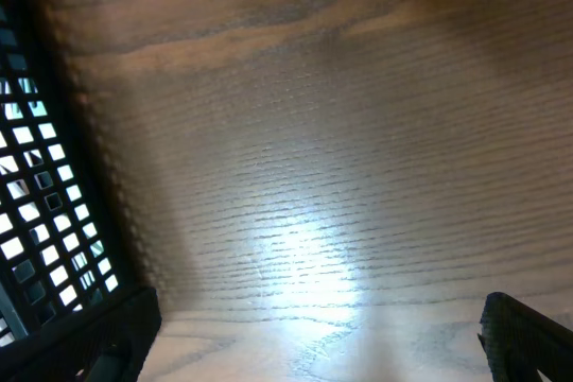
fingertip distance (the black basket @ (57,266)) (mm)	162
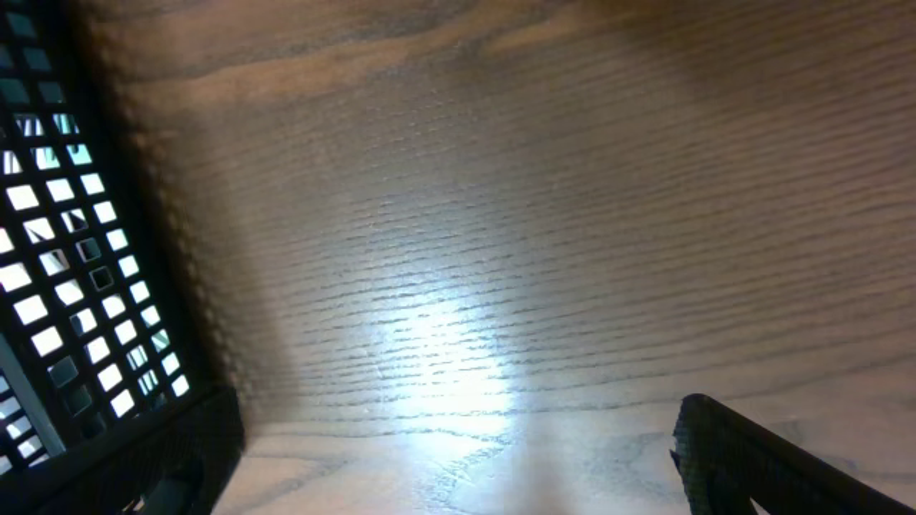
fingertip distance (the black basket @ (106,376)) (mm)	161
